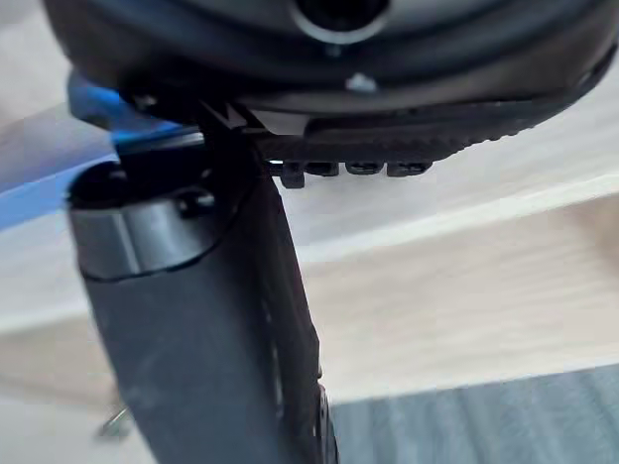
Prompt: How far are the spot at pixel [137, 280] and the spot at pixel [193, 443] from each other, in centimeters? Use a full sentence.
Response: distance from the spot at pixel [137, 280] to the spot at pixel [193, 443] is roughly 3.1 centimeters

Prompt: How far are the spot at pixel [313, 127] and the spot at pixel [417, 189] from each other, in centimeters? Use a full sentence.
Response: distance from the spot at pixel [313, 127] to the spot at pixel [417, 189] is roughly 11.7 centimeters

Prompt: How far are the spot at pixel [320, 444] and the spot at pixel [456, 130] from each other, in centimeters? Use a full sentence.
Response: distance from the spot at pixel [320, 444] to the spot at pixel [456, 130] is roughly 8.3 centimeters

